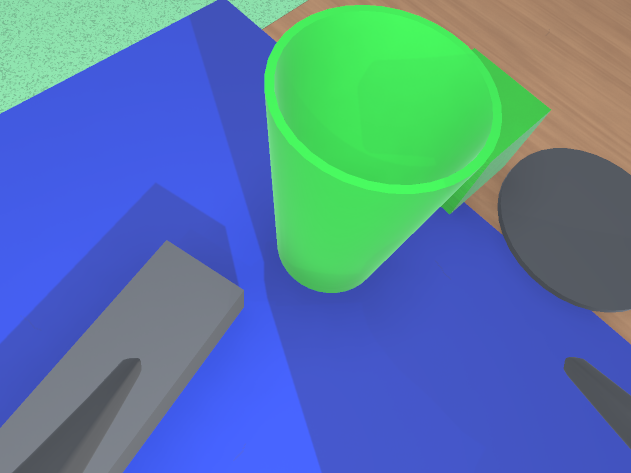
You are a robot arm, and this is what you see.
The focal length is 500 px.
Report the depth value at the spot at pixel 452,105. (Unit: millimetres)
180 millimetres

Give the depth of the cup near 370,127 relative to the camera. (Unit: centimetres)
21.5 centimetres

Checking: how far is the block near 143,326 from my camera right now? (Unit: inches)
8.0 inches

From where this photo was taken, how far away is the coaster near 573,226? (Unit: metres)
0.278 metres

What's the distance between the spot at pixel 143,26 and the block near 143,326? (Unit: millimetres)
1269 millimetres

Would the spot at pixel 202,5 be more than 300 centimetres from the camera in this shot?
Nope

